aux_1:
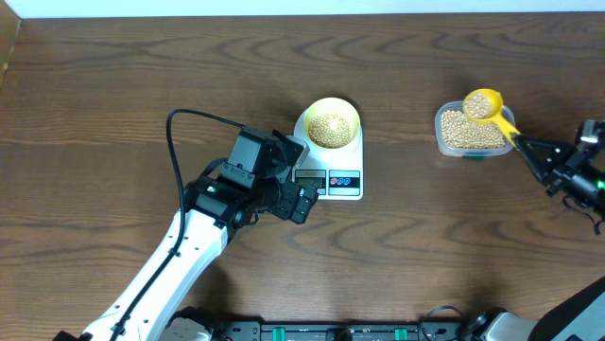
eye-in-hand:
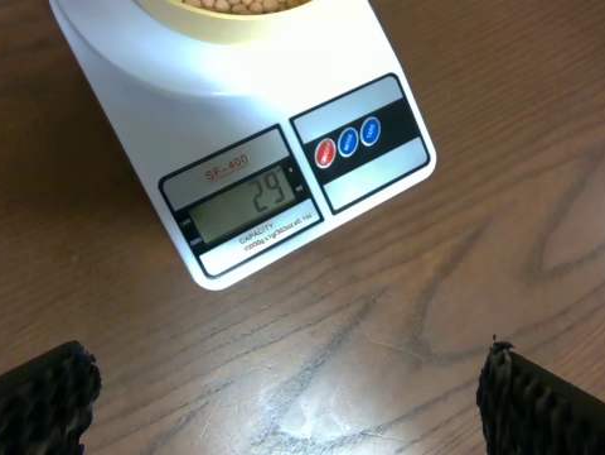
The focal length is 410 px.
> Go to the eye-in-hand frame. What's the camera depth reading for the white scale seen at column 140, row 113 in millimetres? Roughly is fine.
Around 191 millimetres
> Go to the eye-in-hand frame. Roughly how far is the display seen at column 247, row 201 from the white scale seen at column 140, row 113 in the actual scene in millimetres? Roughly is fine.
Around 65 millimetres
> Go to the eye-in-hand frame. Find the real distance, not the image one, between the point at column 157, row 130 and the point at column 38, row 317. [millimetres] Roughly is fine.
Around 109 millimetres
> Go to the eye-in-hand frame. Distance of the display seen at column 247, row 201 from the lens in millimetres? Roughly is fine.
Around 206 millimetres
